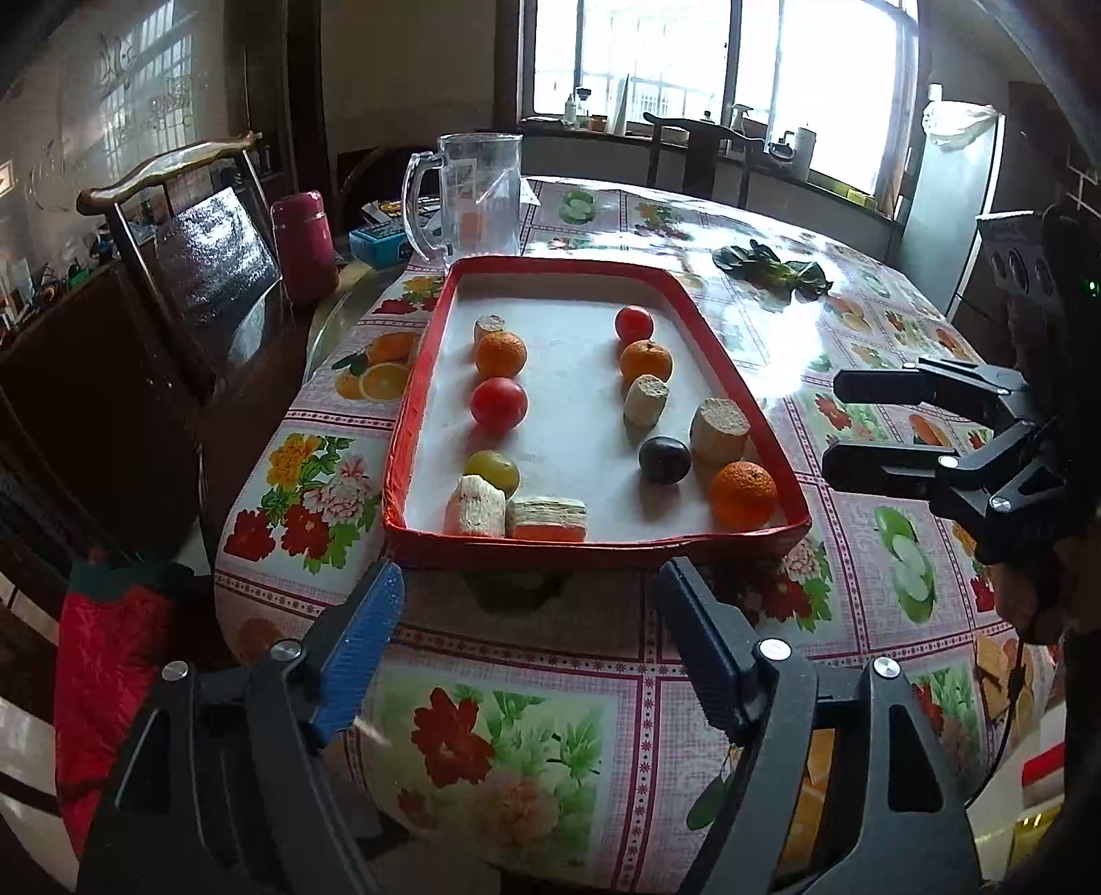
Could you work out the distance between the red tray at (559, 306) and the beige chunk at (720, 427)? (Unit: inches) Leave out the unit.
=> 7.8
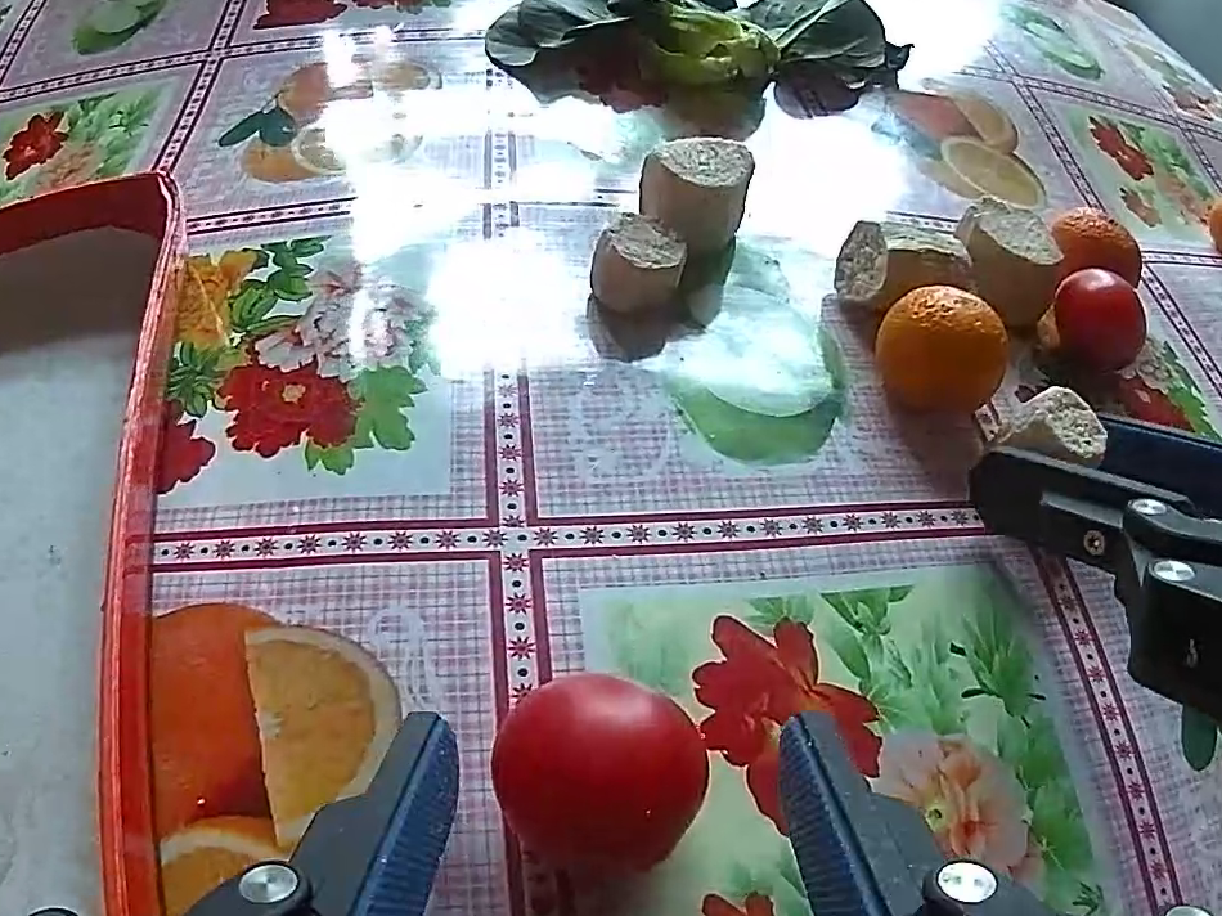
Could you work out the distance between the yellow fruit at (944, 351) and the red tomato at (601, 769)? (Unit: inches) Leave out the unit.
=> 5.0
